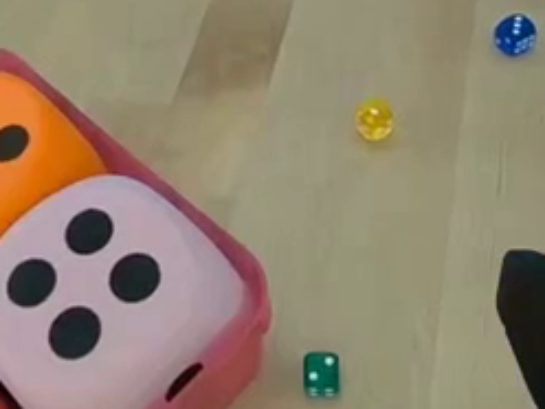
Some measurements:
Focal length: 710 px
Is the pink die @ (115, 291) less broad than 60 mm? No.
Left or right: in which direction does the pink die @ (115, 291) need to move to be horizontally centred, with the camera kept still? right
